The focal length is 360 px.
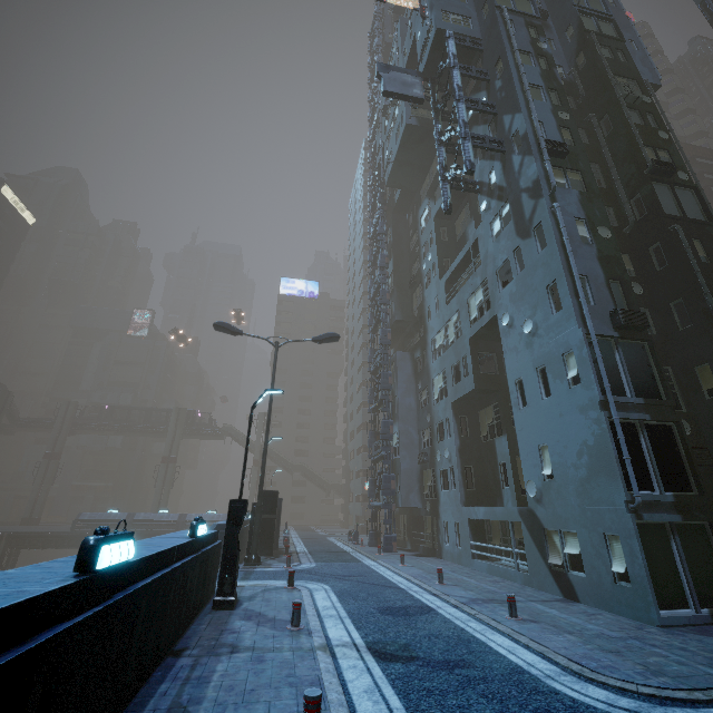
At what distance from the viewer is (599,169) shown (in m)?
19.5

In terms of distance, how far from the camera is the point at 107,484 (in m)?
64.8

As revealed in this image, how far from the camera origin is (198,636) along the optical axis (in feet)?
27.2

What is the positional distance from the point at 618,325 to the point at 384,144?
98.2 ft

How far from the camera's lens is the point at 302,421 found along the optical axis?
255ft

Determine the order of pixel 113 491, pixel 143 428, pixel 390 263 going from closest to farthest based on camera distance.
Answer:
pixel 390 263
pixel 143 428
pixel 113 491

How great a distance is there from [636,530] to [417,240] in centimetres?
2664

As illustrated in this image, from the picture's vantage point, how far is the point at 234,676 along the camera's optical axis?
6.36 metres

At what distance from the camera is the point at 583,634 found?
865 centimetres

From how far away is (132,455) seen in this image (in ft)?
224

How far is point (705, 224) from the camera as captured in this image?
16547 millimetres

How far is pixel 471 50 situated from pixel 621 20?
600 inches

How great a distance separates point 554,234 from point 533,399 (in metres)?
6.73

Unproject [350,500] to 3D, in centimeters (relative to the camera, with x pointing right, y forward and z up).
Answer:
(-90, 5247, -2123)

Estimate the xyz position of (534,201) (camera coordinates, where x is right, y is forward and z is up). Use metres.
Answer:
(7.88, 15.80, 6.89)

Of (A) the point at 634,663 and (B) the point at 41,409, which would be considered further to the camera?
(B) the point at 41,409

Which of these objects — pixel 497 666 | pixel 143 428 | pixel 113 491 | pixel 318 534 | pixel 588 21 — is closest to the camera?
pixel 497 666

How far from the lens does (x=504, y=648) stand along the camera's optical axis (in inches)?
308

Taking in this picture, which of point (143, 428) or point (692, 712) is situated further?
point (143, 428)

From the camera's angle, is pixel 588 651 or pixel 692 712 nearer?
pixel 692 712

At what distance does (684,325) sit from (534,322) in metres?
6.28

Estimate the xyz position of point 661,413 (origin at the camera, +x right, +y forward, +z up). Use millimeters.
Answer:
(10196, 11930, -1920)

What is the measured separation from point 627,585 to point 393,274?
27.0 metres
